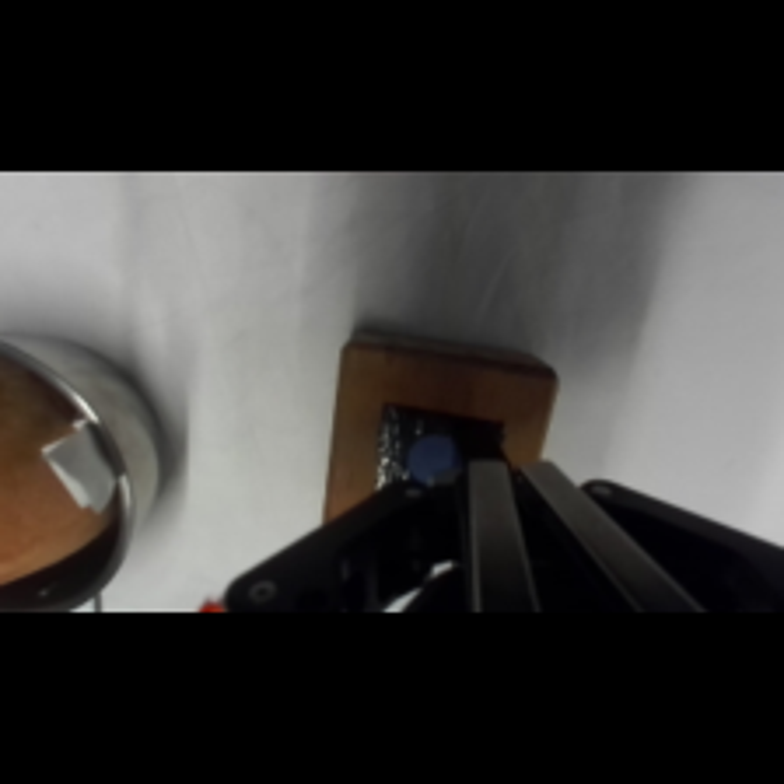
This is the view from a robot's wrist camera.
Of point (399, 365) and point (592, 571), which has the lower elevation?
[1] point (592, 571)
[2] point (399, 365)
2
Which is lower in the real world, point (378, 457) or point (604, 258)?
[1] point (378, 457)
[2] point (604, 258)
2
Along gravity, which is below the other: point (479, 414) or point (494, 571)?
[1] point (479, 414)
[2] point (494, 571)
1
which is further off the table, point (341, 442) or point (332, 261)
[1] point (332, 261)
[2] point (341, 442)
2
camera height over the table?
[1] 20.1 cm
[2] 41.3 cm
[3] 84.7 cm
1
